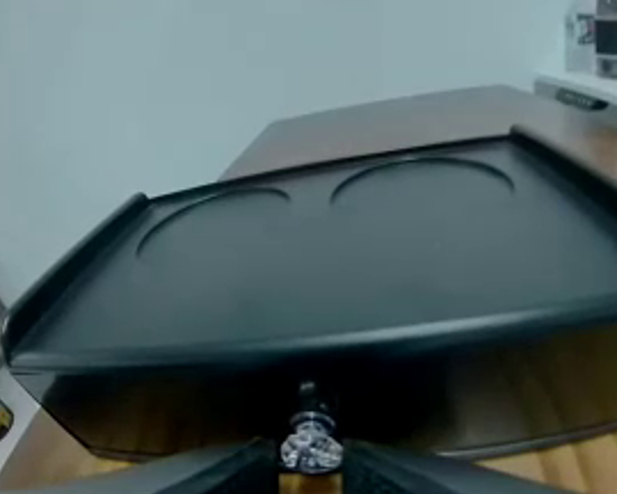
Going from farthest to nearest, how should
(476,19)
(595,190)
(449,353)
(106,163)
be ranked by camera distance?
1. (106,163)
2. (476,19)
3. (595,190)
4. (449,353)

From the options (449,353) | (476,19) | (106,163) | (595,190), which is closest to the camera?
(449,353)

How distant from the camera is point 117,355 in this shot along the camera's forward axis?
101 mm

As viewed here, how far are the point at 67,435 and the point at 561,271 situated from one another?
244 millimetres

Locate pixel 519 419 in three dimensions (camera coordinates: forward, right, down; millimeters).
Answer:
(103, 76, 60)

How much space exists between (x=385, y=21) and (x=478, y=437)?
0.86 meters

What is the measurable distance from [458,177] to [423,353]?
9.5 centimetres

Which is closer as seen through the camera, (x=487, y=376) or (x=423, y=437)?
(x=487, y=376)

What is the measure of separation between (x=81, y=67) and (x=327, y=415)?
1.12 meters

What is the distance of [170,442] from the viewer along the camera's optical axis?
0.13 metres

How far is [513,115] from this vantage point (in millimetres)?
502

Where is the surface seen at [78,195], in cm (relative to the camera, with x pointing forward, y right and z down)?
(104.6, -77.4, -18.6)

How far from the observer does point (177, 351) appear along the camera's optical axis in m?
0.10

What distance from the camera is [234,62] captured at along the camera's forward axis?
80.9cm

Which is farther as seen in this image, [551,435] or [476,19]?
[476,19]

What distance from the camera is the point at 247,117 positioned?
878 millimetres

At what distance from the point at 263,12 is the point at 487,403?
2.937 feet

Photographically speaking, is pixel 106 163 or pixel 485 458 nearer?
pixel 485 458

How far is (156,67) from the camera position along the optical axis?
32.36 inches

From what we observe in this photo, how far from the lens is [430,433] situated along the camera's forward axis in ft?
0.36

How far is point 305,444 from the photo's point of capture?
0.10 m

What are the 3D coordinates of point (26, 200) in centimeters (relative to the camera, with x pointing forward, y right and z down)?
(107.0, -103.8, -19.3)

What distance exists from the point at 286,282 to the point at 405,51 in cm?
82.9
